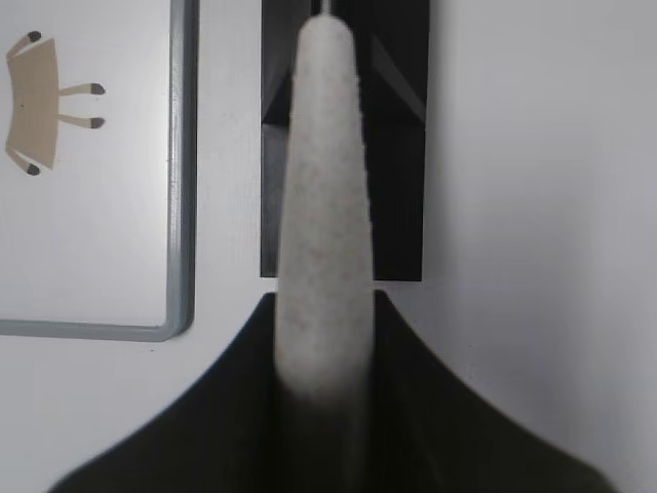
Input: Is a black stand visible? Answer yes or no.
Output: Yes
